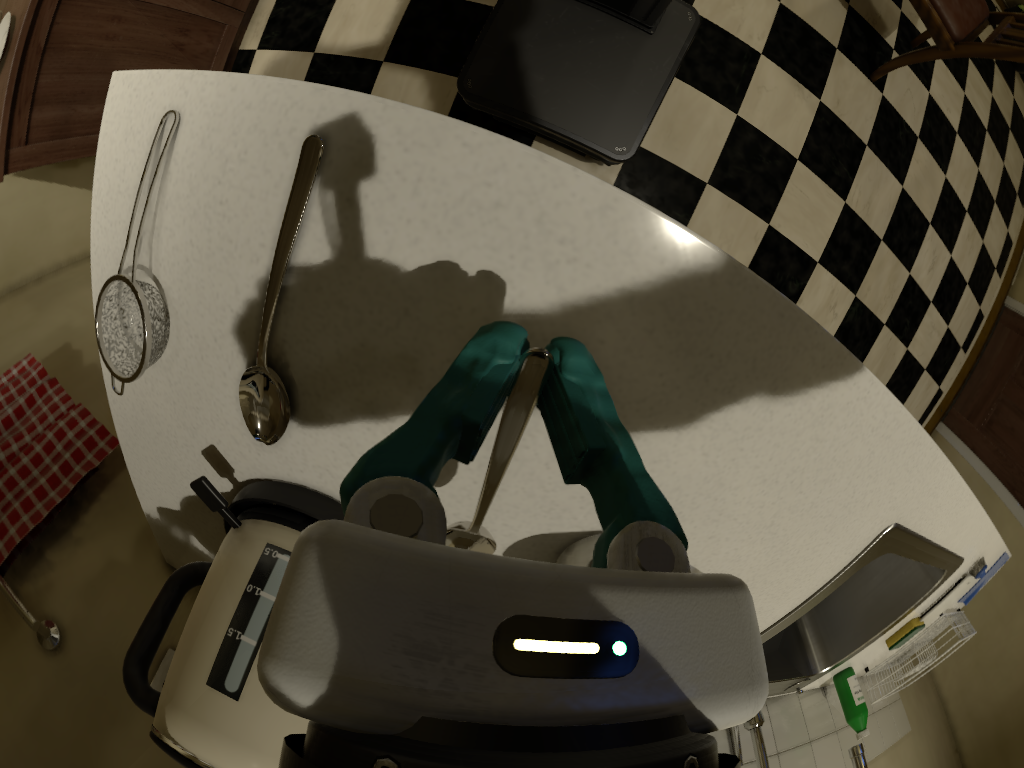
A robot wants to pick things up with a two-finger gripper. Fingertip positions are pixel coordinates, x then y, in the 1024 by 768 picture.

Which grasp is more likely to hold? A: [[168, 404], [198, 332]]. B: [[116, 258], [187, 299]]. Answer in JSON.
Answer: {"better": "B", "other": "slips"}

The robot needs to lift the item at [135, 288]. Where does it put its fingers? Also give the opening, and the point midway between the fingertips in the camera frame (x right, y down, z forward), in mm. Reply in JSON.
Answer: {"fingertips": [[109, 300], [173, 302]], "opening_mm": 89, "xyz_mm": [-252, -55, 176]}

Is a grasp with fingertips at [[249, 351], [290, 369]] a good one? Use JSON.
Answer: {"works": false, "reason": "off_balance"}

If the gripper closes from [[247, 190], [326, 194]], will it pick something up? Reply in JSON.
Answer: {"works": false, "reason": "slips"}

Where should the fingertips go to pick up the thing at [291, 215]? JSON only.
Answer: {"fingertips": [[260, 279], [304, 293]]}

